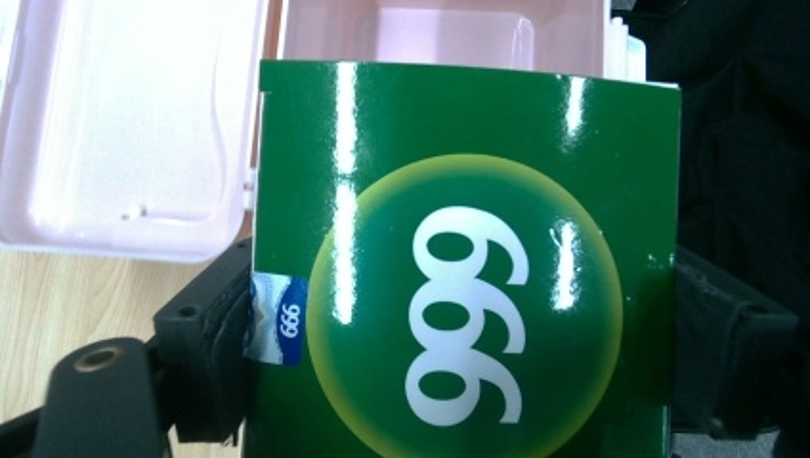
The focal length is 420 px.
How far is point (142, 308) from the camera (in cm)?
29.5
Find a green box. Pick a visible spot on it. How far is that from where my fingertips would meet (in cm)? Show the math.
Where the fingertips would meet: at (440, 256), depth ≈ 11.4 cm
Green box: at (465, 233), depth ≈ 7.3 cm
Forward = object depth - fingertip depth = 7.3 - 11.4 = -4.1 cm
Right of the fingertips ≈ 0.1 cm
Down from the fingertips ≈ -0.7 cm
Straight-line distance = √(forward² + right² + down²) = √((-4.1)² + 0.1² + (-0.7)²) = 4.2 cm
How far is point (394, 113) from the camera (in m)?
0.073
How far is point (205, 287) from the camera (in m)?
0.070
